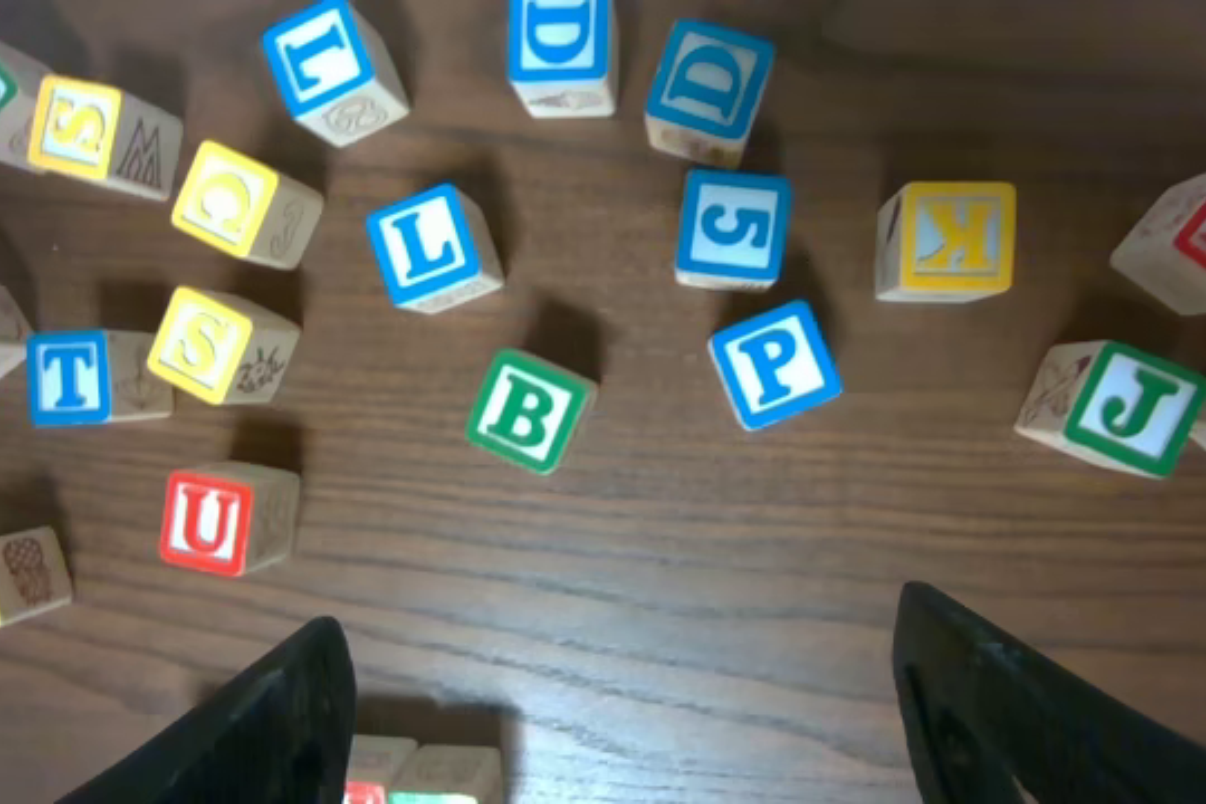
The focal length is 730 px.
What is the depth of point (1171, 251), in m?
0.20
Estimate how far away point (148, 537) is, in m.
0.27
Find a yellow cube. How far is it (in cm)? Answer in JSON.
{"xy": [222, 347], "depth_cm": 23.2}
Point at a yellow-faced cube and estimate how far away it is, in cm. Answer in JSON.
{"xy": [948, 219], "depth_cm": 20.2}
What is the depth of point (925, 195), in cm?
20.3
